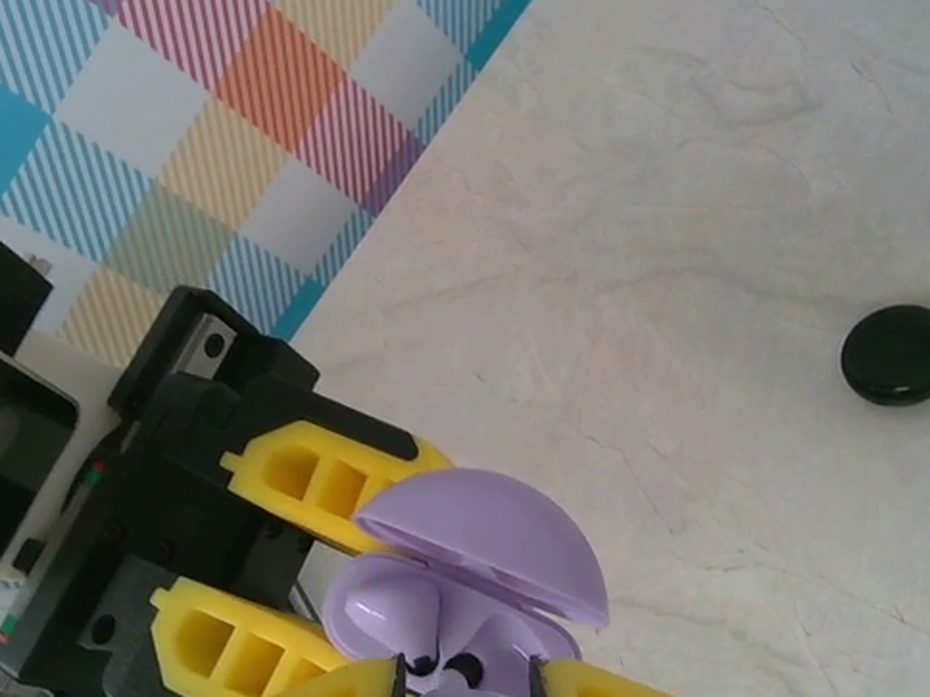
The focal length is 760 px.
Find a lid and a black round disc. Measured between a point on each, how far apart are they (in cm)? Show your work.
Lid: at (485, 528), depth ≈ 12.5 cm
Black round disc: at (902, 354), depth ≈ 34.5 cm
Offset in the image plane ≈ 20.6 cm
Depth offset = 34.5 - 12.5 = 22.0 cm
Distance = √(offset in the image plane² + depth offset²) = √(20.6² + 22.0²) = 30.1 cm
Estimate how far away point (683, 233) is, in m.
0.470
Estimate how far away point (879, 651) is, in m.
0.324
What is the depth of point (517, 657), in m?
0.131
